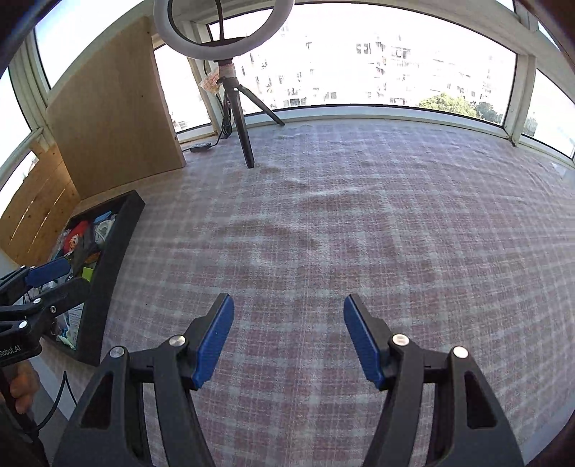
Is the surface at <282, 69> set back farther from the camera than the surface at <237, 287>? yes
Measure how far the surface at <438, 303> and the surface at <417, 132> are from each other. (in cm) ~39.3 cm
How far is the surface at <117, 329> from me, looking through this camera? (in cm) ~24.7 cm
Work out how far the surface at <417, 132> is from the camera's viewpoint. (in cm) ~39.9 cm
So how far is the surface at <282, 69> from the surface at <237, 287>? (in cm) ~48.2 cm
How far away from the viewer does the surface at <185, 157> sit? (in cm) ~48.6 cm
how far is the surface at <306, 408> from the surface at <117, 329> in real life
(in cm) ~29.6 cm
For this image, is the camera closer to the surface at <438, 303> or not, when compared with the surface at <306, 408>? no
